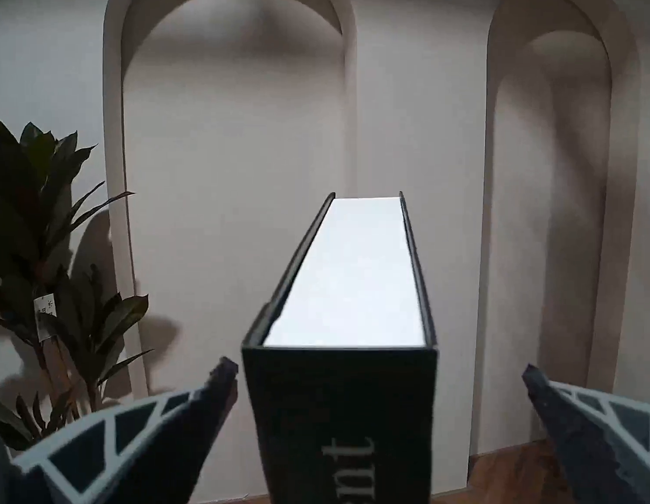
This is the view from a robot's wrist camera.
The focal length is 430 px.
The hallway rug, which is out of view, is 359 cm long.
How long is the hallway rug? 359 cm
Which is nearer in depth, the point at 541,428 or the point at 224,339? point at 224,339
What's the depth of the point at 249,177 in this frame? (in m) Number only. 1.60
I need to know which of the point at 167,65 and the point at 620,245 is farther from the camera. point at 620,245
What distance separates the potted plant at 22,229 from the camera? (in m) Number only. 1.09
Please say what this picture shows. A thick book with a dark cover is between two gripper fingers, with a leafy plant on the left and a pale wall behind.
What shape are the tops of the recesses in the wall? The tops of the recesses are rounded arches.
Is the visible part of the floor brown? Yes, the floor that can be seen is brown.
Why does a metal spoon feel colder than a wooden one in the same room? Metal conducts heat away from your hand faster than wood does.
